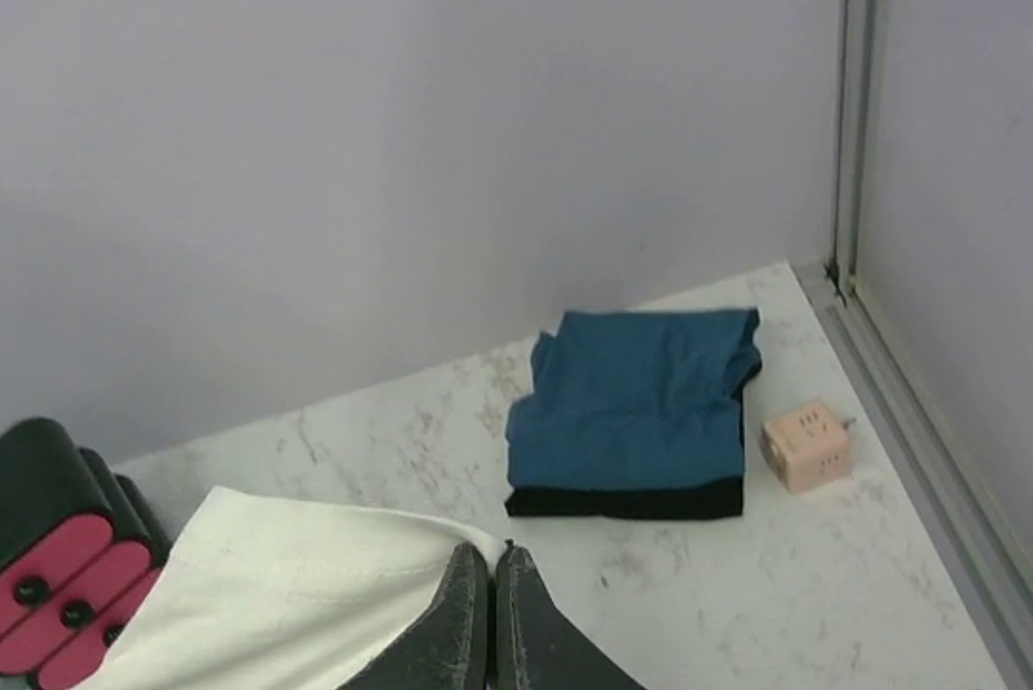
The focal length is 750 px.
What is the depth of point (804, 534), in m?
0.66
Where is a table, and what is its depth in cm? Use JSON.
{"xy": [661, 591], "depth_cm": 67.3}
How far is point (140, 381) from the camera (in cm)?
90.4
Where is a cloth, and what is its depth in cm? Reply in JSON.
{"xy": [281, 593], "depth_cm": 17.5}
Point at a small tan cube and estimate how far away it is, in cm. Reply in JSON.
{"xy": [808, 444], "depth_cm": 64.6}
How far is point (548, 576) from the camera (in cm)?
71.7
